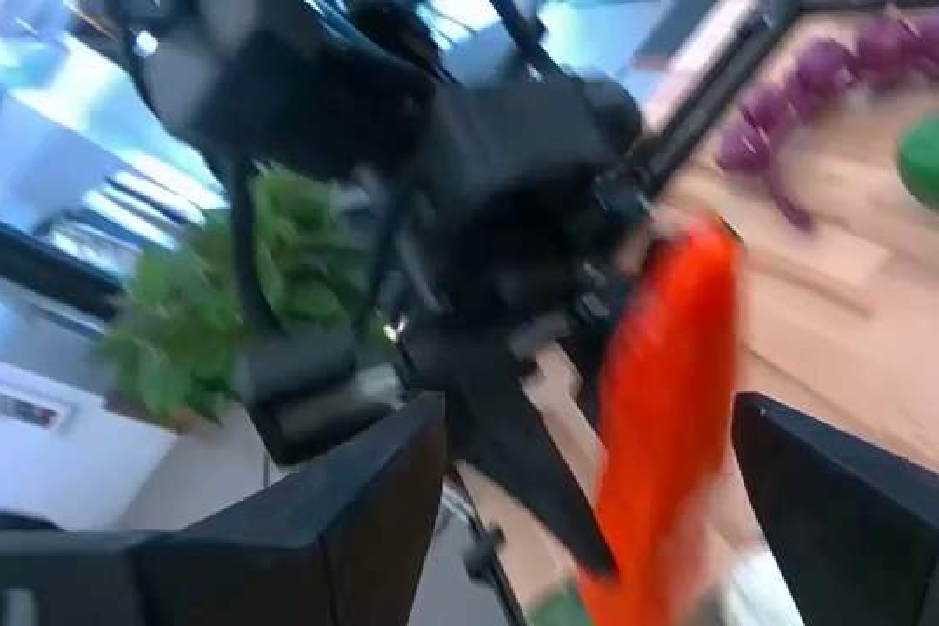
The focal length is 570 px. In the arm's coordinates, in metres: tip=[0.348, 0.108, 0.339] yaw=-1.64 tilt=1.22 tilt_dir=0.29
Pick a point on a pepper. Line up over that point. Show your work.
Pepper: at (670, 418)
Where the gripper would land: right of the image
Offset right in the image ≈ -0.003 m
Offset up in the image ≈ 0.014 m
Image right, in the arm's axes = (cos(yaw), sin(yaw)) = (cos(-1.64), sin(-1.64)) = (-0.069, -0.998)
Image up, in the arm's axes = (-sin(yaw), cos(yaw)) = (0.998, -0.069)
Move = offset right × image right + offset up × image up = -0.003 × (-0.069, -0.998) + 0.014 × (0.998, -0.069) = (0.014, 0.002) m
New position = tip + move = (0.348, 0.108) + (0.014, 0.002) = (0.362, 0.110) m
Distance to move = √(0.014² + 0.002²) = 0.014 m
Lined up already (within 0.02 m)? 0.014 < 0.02, so yes
